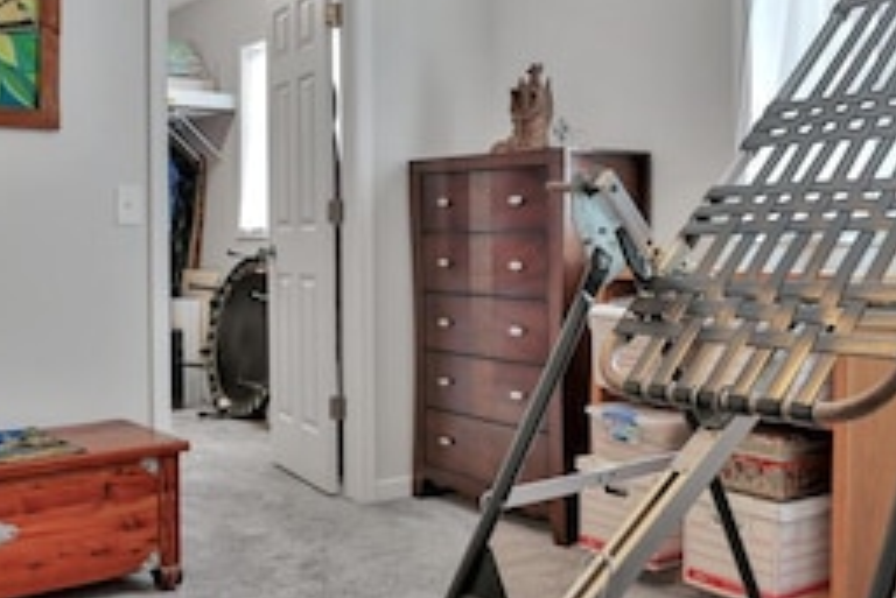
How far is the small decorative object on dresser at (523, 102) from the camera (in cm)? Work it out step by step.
Edges: (532, 62), (526, 151)
True span ~ 32.6 cm
Apparent span = sqrt((532 - 526)**2 + (151 - 62)**2) = 89 px
Focal length ~ 1130 px
Depth = focal length * true span / apparent span = 1130 * 32.6 / 89 = 413.9 cm
